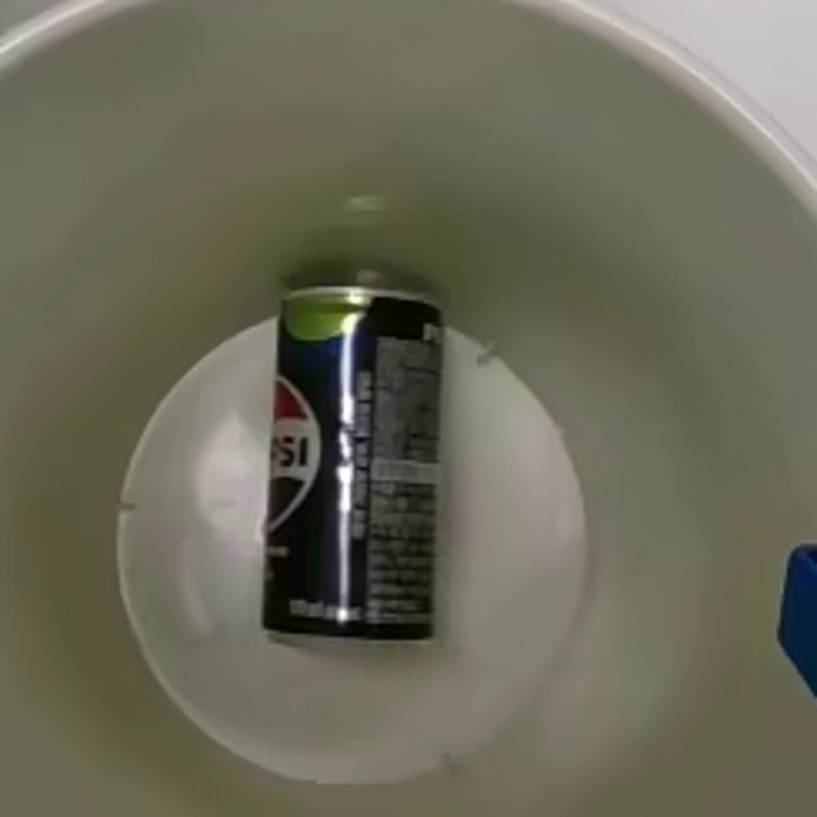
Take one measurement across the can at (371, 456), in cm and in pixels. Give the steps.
True size ~ 4.9 cm
Edge pixels: (270, 453), (440, 459)
Size in pixels = sqrt((440 - 270)**2 + (459 - 453)**2) = 170 px
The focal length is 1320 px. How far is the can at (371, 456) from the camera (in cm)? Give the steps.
Depth = focal length * true size / size in pixels = 1320 * 4.9 / 170 = 38.0 cm
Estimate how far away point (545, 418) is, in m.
0.414
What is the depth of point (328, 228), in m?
0.358
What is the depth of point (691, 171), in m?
0.237
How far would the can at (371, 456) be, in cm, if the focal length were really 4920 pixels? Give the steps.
Depth = focal length * true size / size in pixels = 4920 * 4.9 / 170 = 141.8 cm
